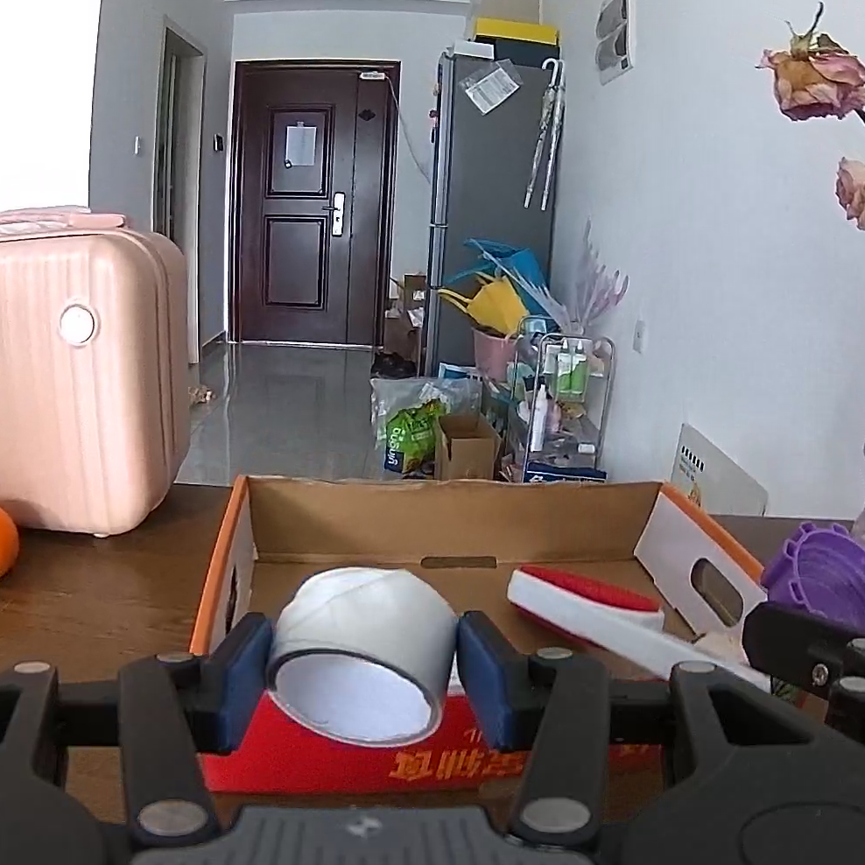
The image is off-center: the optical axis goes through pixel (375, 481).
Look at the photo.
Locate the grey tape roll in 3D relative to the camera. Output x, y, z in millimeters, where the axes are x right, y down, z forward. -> (-1, 36, 132)
